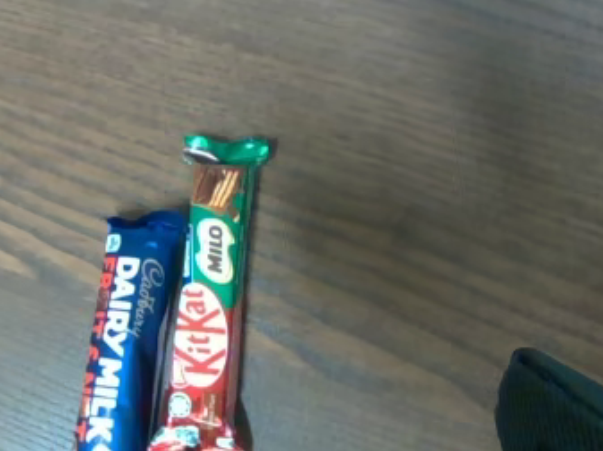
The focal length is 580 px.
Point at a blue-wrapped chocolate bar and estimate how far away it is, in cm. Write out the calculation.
Pixel: (144, 240)
Edges: (91, 348), (160, 359)
Size in the image = sqrt((160 - 91)^2 + (359 - 348)^2) = 70 px
True size: about 2.8 cm
Distance from the camera = focal length * true size / size in the image = 580 * 2.8 / 70 = 23.2 cm
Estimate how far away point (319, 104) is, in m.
0.29
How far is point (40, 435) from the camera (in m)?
0.25
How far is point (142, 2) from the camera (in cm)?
31.7
